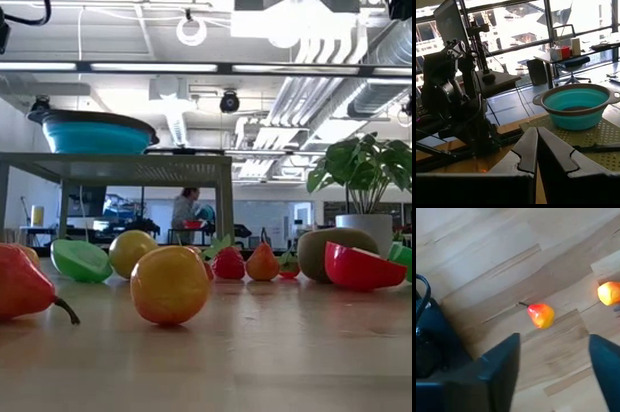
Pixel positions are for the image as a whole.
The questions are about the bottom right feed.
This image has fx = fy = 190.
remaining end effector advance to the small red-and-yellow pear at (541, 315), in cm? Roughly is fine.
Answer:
12 cm
